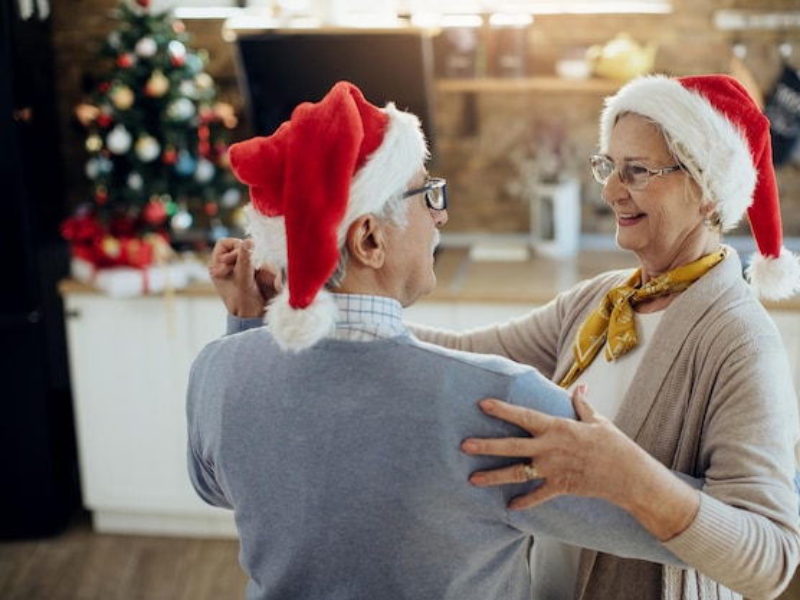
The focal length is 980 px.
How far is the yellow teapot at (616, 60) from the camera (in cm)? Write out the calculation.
Endpoints: (585, 57), (655, 57)
Actual span ~ 24.4 cm
Span in the image = 655 - 585 = 70 px
Depth = focal length * actual span / span in the image = 980 * 24.4 / 70 = 341.6 cm
